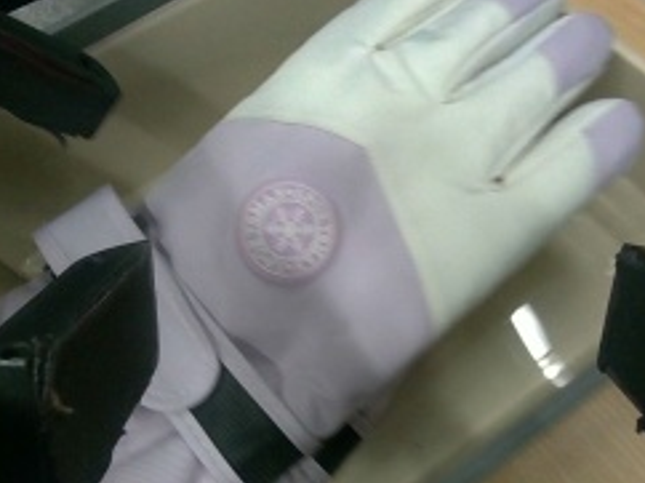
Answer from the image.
Which direction, left or right, is a sideways-moving arm going if it passes over the round rubbery badge before the glove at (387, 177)?
=> right
In a horizontally flipped copy of this photo, is the round rubbery badge to the left or right of the glove?
=> right
